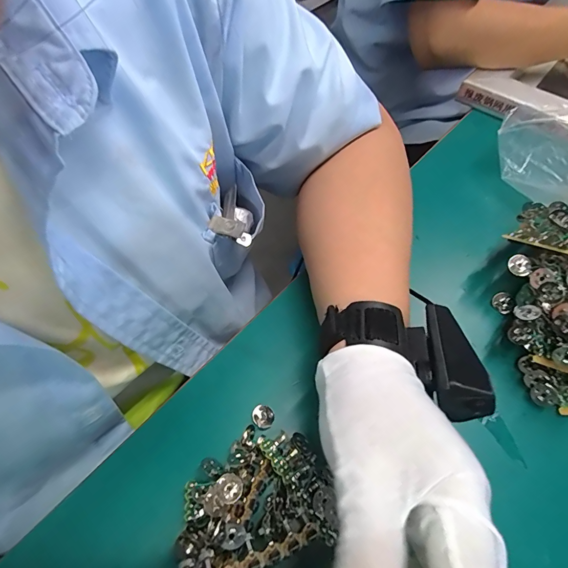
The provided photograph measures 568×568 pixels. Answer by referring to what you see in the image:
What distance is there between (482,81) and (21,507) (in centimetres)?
58.2

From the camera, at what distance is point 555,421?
253 millimetres

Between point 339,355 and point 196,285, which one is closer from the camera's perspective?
point 339,355

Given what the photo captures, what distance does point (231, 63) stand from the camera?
218 mm

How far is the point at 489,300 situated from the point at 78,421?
1.019 feet

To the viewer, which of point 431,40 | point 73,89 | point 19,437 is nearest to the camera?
point 73,89

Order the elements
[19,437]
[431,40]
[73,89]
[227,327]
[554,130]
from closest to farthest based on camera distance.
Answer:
[73,89] → [19,437] → [227,327] → [554,130] → [431,40]

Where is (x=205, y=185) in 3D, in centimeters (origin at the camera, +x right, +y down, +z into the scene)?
(-5.0, -6.2, 23.4)

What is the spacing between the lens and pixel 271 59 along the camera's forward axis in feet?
0.758

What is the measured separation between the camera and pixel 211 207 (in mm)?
249

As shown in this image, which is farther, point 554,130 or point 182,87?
point 554,130

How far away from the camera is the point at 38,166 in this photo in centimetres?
14.3

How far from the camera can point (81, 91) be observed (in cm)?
13.3

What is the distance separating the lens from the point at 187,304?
0.239 metres

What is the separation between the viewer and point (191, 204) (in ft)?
0.748

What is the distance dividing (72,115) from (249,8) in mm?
136

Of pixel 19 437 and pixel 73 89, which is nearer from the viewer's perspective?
pixel 73 89

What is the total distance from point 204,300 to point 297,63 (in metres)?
0.166

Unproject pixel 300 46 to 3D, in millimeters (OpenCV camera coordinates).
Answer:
(11, -154, 241)

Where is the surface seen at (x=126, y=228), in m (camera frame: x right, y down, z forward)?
(-0.084, -0.030, 0.197)

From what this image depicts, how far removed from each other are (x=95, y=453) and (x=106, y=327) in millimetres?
112

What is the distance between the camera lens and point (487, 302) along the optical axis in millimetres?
310

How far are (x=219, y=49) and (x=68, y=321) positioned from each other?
0.558 feet
